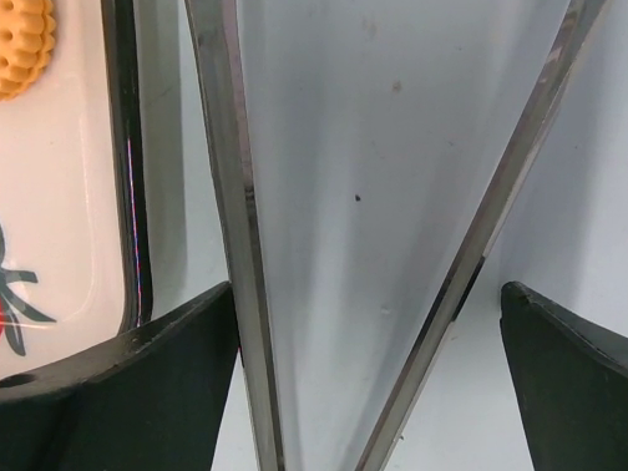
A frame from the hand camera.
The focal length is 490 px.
(1) How long is a straight line from the fingertips to the dotted yellow cookie at (11,24)? Roughly is fine. Tell me briefly.
Solution: Looks like 0.12 m.
